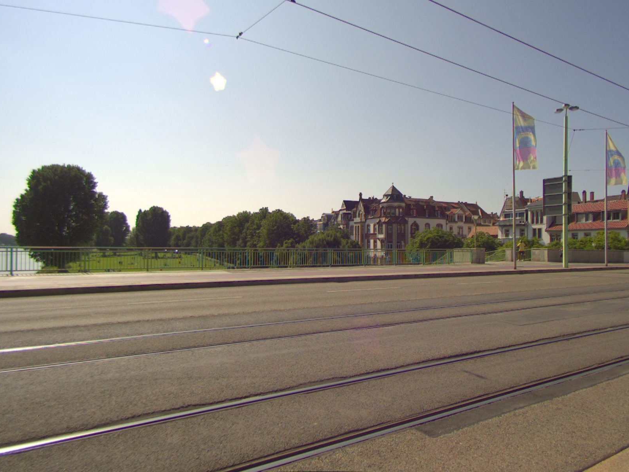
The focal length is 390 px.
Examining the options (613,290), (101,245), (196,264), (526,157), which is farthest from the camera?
(526,157)

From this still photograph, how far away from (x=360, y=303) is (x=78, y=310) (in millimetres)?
5933

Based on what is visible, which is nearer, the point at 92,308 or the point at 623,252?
the point at 92,308

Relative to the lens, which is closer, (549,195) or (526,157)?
(526,157)

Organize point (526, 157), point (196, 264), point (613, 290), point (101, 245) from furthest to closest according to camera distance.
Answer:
point (526, 157) > point (196, 264) > point (101, 245) > point (613, 290)

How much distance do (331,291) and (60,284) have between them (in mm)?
8237

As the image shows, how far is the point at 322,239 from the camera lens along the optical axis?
153 ft

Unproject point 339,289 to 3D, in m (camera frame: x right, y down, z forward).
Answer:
(0.78, 1.61, 12.10)

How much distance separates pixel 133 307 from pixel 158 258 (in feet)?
33.4

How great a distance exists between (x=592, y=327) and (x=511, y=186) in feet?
61.7

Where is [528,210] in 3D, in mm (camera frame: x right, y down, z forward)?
(38225, -4324, 68006)

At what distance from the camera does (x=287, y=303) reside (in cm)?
945

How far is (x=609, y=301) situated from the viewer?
944cm

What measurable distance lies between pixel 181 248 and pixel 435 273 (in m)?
12.6

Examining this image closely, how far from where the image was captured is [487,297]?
9906mm

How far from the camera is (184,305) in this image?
8.93 meters

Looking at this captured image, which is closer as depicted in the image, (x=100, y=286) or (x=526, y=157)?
(x=100, y=286)

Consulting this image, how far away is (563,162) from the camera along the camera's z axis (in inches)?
1031

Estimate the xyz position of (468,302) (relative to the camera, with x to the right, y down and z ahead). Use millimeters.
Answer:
(3615, 1503, 8959)

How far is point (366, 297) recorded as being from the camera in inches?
408

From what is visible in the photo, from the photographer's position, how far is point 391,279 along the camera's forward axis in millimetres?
16126

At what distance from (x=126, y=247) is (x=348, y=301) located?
12626 mm

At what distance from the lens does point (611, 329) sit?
631cm
